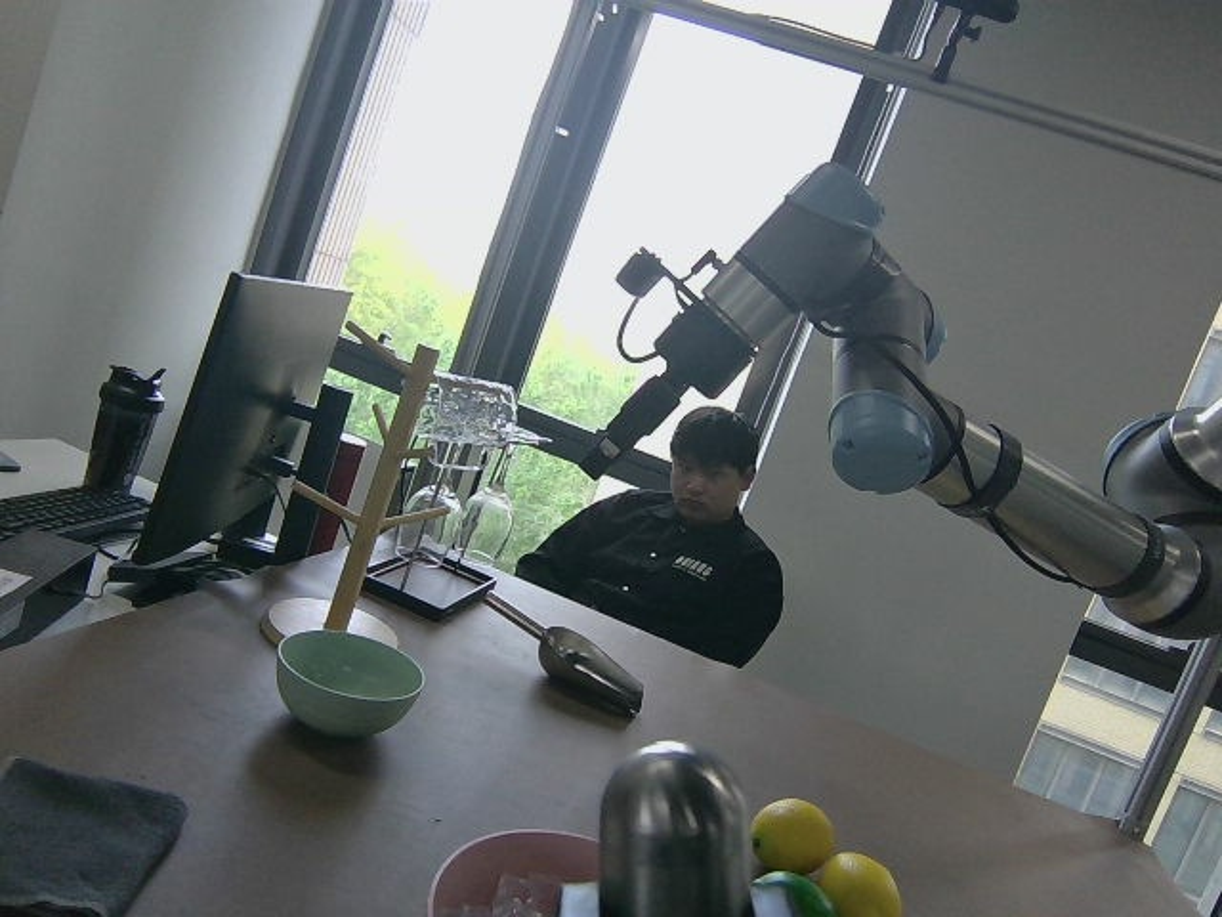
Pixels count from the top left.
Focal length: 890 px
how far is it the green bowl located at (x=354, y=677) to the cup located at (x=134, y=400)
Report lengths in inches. Approximately 33.1 inches
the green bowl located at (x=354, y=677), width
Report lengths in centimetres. Approximately 13.2 centimetres
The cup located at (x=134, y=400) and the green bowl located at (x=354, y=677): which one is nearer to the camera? The green bowl
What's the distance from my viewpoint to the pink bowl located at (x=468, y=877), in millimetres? Approximately 532 millimetres
